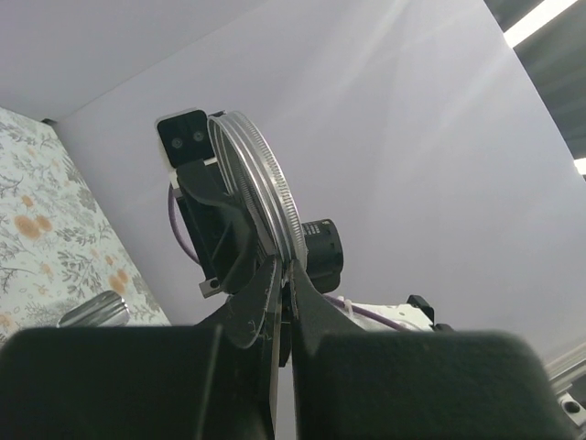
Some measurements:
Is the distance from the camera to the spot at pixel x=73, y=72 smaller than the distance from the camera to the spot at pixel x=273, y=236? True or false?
False
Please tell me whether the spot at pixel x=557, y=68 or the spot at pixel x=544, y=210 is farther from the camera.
spot at pixel x=557, y=68
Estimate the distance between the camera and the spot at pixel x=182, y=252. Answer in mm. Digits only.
784
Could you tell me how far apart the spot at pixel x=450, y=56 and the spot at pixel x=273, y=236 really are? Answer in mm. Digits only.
837
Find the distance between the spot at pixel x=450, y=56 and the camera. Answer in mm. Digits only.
789
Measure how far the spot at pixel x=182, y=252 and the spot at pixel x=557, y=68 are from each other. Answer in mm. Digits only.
2532
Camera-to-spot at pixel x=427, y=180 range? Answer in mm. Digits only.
791
